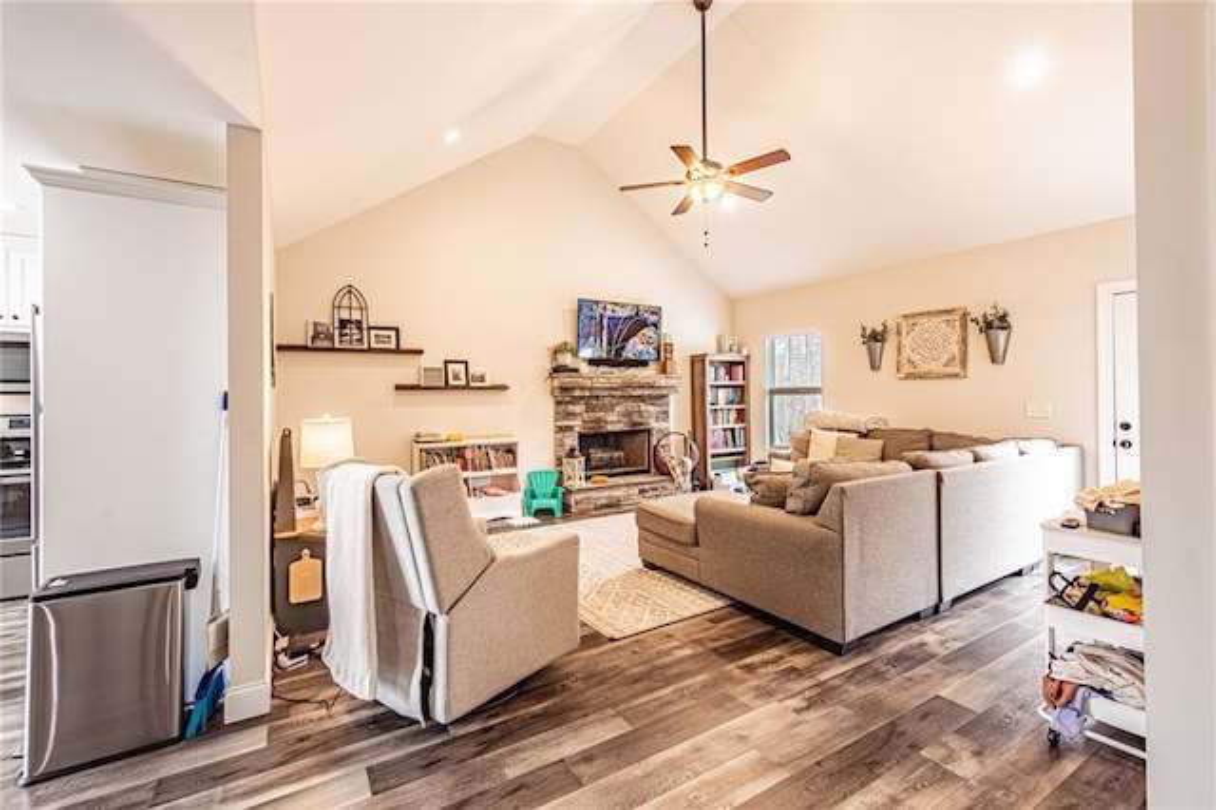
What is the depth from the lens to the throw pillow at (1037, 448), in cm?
390.4
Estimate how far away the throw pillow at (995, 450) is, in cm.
341.2
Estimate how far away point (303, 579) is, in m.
2.689
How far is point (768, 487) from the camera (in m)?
3.023
